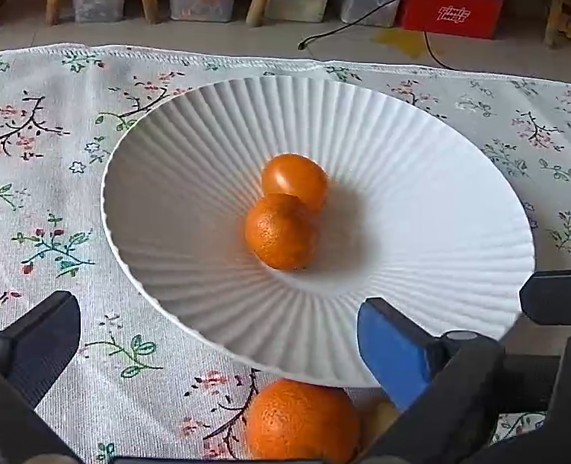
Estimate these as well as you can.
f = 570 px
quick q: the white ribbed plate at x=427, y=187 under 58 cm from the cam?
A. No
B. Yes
B.
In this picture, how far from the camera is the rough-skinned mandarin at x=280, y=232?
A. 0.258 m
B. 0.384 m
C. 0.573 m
A.
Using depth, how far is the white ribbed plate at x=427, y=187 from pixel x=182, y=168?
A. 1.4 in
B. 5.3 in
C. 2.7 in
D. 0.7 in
B.
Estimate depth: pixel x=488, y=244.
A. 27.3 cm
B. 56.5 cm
A.
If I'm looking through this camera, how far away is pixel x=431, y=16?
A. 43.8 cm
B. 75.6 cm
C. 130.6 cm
C.
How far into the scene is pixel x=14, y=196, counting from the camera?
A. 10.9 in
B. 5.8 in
A.
